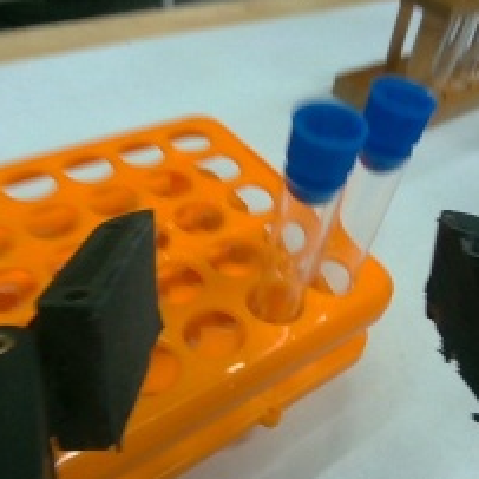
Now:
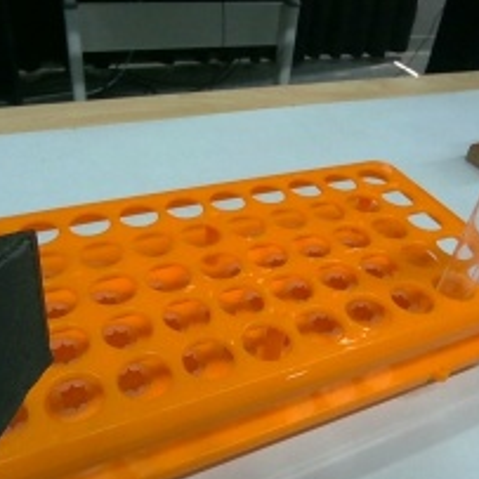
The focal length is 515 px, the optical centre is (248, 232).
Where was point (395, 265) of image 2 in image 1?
[201, 275]
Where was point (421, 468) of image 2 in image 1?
out of view
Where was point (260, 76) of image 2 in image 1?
[143, 2]
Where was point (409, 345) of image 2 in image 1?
[209, 406]
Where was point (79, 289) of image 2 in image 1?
out of view
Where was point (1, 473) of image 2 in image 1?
out of view
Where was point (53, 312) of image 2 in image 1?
out of view
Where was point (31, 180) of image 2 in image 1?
out of view
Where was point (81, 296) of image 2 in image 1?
out of view
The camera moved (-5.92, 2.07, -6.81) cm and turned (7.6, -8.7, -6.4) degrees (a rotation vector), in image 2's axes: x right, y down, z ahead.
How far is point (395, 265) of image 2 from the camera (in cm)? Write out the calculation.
In image 1: (201, 275)
Lens distortion: small
With the camera's turn undone = (201, 275) rotated by (-7.6, 8.7, 6.4) degrees = (271, 343)
Disparity in x = 271 - 395 = -124 px
Pixels from centre = 271 - 248 = 23 px
Depth = (focal length × move right - pixels from centre × move ahead) / disparity = (515 × (-5.92) - 23 × (-6.81)) / (-124) = (-3048.8 - (-156.63)) / (-124) = -2892.17 / (-124) = 23.3 cm
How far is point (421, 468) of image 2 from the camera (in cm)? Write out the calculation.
In image 1: out of view, so can't triangulate
Estimated depth ≈ 20.4 cm
